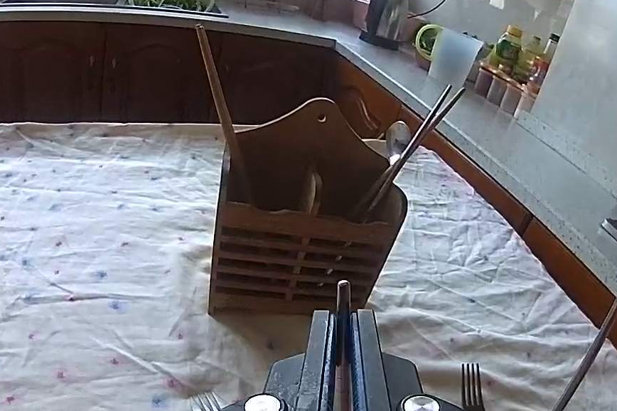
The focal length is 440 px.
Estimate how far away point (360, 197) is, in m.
0.388
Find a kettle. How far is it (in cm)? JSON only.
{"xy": [388, 12], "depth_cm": 141.0}
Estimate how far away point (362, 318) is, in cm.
11.8
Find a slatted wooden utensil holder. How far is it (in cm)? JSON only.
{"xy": [278, 259], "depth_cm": 35.0}
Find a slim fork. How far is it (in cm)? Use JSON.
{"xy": [471, 372], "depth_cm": 38.8}
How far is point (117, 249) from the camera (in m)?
0.395
